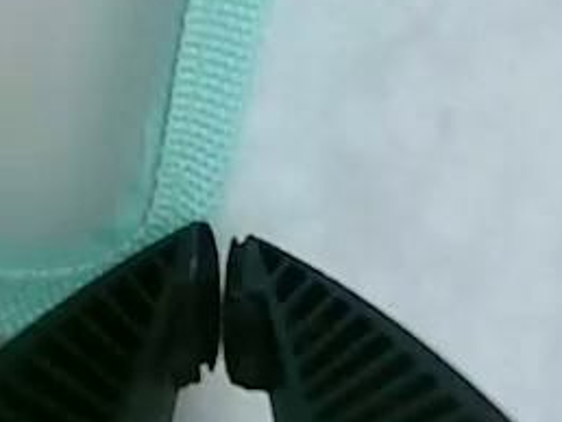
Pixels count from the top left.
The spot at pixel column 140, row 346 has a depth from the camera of 11.6 centimetres.
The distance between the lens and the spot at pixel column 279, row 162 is 16.2 centimetres.
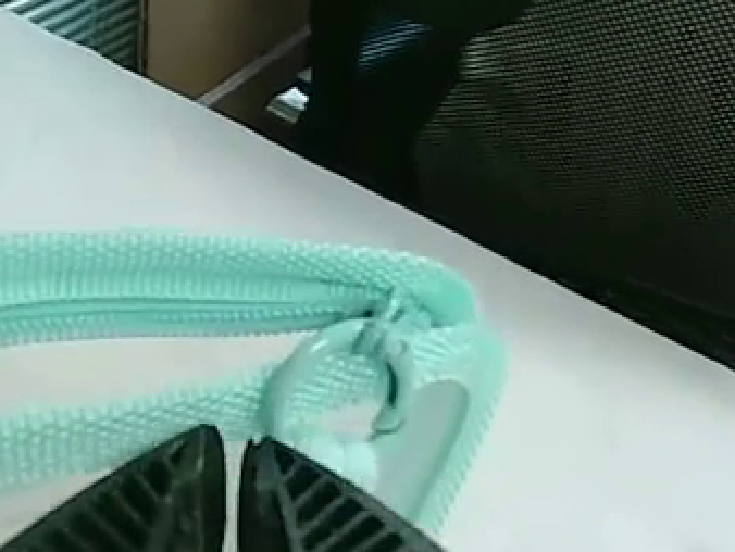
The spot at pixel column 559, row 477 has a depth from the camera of 42.4 centimetres.
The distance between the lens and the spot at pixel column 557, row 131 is 64.1 centimetres.
